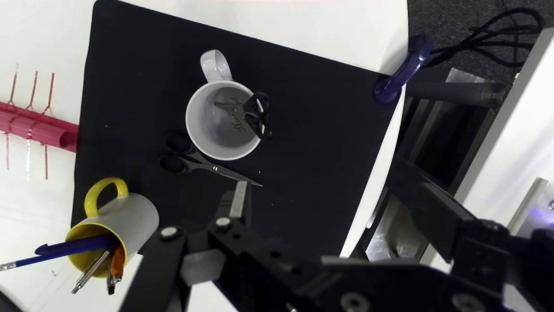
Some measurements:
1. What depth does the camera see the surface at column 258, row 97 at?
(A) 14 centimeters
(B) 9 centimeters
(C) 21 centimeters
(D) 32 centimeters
(D) 32 centimeters
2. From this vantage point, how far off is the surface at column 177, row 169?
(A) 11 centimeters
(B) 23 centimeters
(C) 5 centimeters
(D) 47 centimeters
(D) 47 centimeters
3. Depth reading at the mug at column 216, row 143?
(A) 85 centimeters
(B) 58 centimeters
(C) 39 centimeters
(C) 39 centimeters
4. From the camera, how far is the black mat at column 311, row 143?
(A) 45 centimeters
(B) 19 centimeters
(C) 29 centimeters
(A) 45 centimeters
